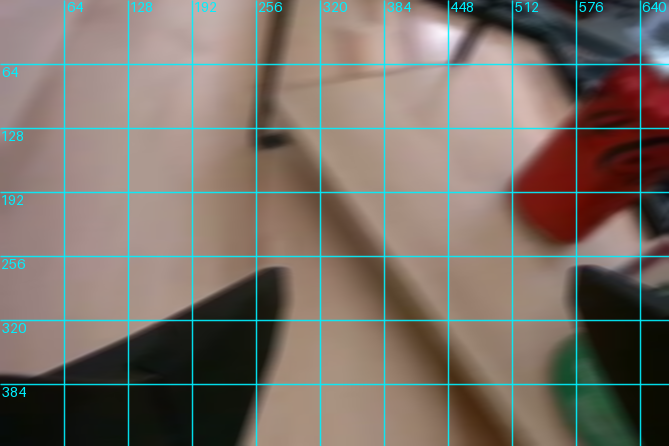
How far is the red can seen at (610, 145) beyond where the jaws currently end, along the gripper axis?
around 14.7 cm
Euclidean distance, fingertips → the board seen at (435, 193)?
around 17.6 cm
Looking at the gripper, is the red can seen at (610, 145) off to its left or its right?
right
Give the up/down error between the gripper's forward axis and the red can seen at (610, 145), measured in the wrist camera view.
0.2 cm up
